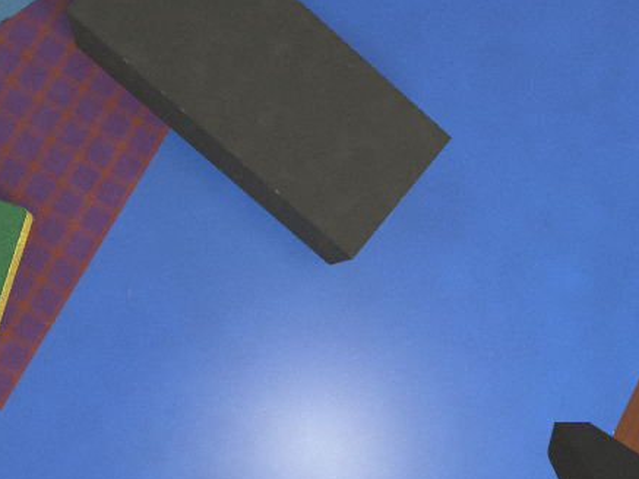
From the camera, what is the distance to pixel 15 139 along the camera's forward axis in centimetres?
37.7

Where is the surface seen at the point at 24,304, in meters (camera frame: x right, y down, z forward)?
(-0.159, 0.035, 0.369)

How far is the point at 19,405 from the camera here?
364mm

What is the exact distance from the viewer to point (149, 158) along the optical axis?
0.392 m

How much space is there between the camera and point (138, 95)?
1.262 feet

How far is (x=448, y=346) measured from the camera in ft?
1.379

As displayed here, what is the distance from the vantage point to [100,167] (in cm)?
38.6

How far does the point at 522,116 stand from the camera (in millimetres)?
446

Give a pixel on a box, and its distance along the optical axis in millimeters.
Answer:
[255,83], 357 millimeters

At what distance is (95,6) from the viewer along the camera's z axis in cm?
34.4

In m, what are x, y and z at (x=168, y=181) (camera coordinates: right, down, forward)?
(-0.084, -0.032, 0.394)
